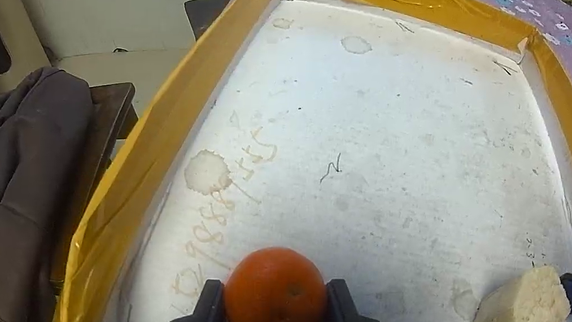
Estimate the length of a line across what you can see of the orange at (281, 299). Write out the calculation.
Actual size ≈ 3.2 cm
Edge pixels: (224, 299), (326, 299)
Apparent size = 326 - 224 = 102 px
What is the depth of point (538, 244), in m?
0.14
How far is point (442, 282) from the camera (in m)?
0.13
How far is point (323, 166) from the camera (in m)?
0.16
